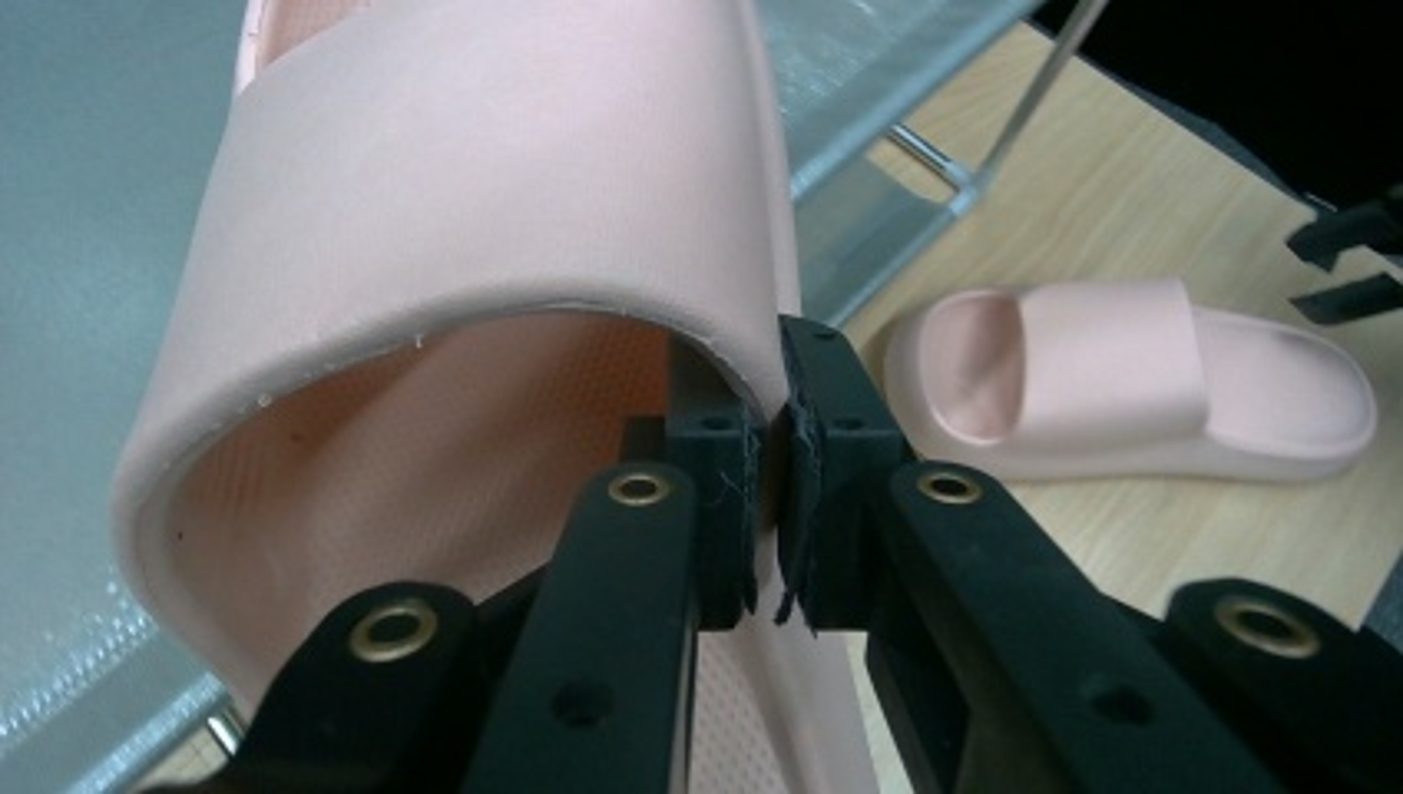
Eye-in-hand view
The slipper at x=1083, y=378: how wide (inches)?
3.9 in
I want to know how far the slipper at x=1083, y=378 is from the camera. Use inches.
13.1 in
Along its longest axis, how long is the slipper at x=1083, y=378 (inches)?
10.2 in
